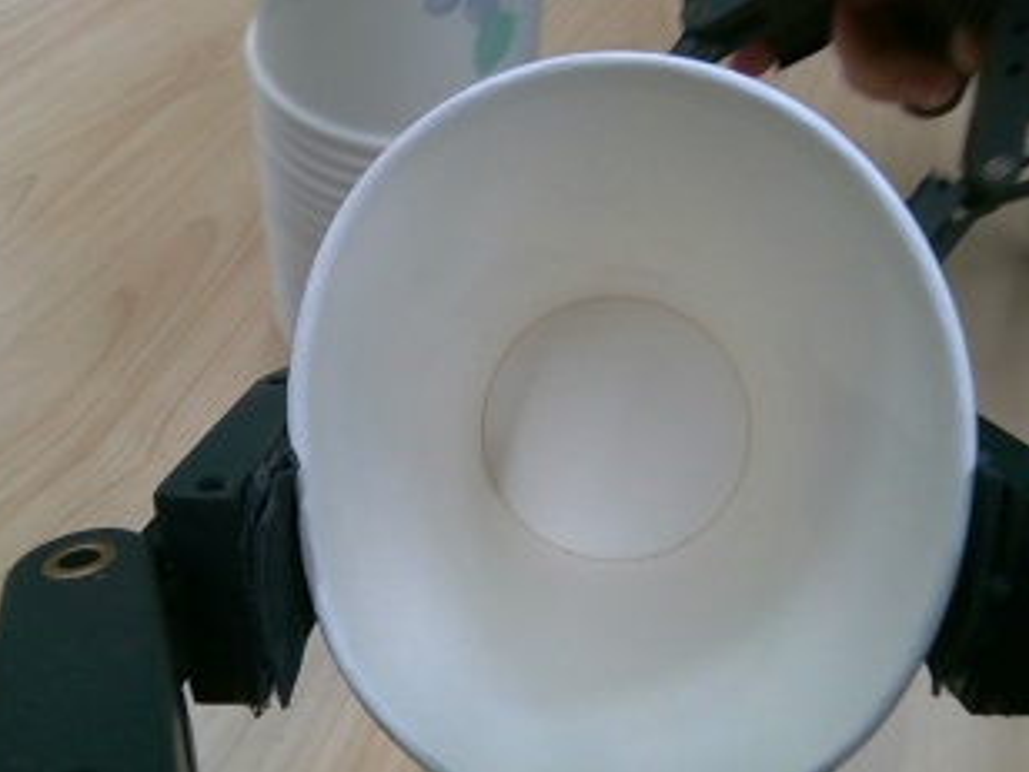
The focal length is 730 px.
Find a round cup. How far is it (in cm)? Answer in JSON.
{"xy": [633, 392], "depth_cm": 12.1}
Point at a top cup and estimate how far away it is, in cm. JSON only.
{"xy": [372, 55], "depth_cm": 15.8}
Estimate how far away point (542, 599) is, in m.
0.105
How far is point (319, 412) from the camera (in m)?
0.084
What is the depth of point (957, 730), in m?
0.220
